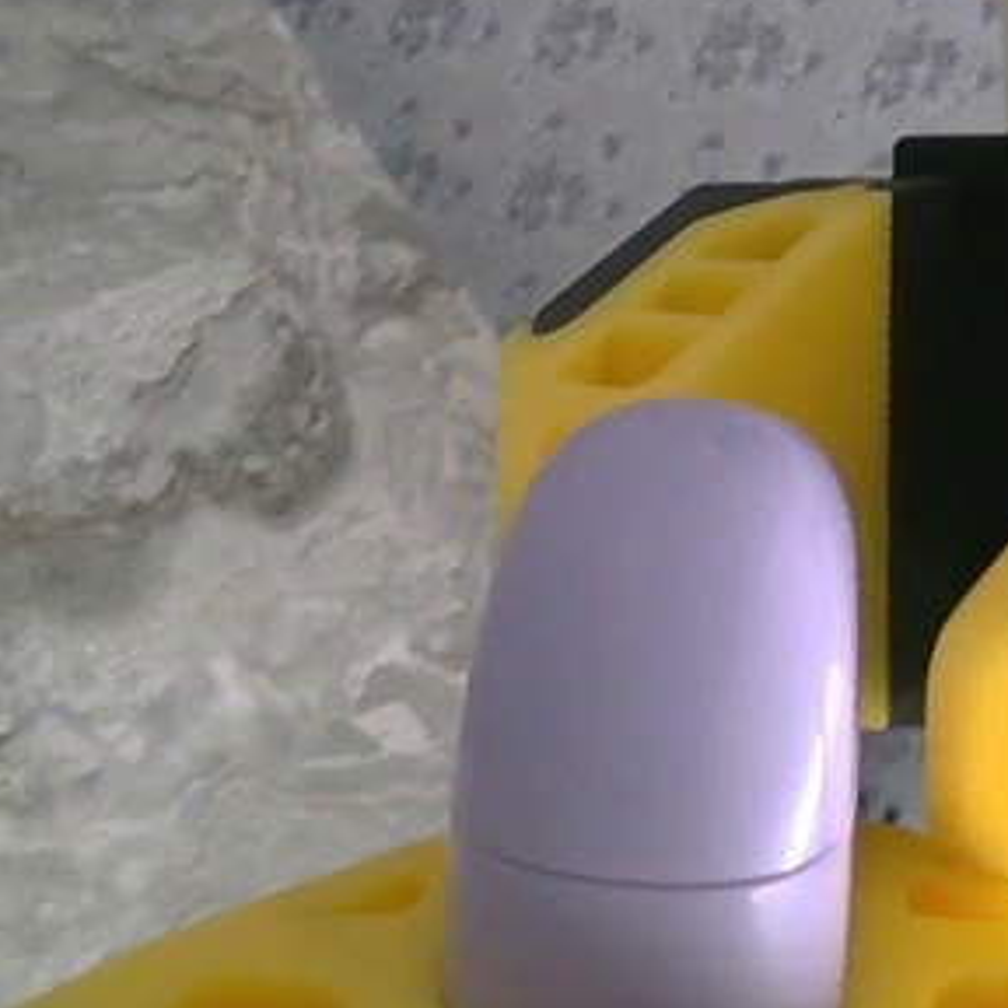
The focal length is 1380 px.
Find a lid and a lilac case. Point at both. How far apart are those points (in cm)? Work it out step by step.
Lid: pixel (666, 558), depth ≈ 6.7 cm
Lilac case: pixel (656, 768), depth ≈ 6.2 cm
Offset in the image plane ≈ 0.9 cm
Depth offset = 6.7 - 6.2 = 0.5 cm
Total distance = √(offset in the image plane² + depth offset²) = √(0.9² + 0.5²) = 1.0 cm
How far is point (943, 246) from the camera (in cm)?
14.9
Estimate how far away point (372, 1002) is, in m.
0.069
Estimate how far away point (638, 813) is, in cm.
6.2
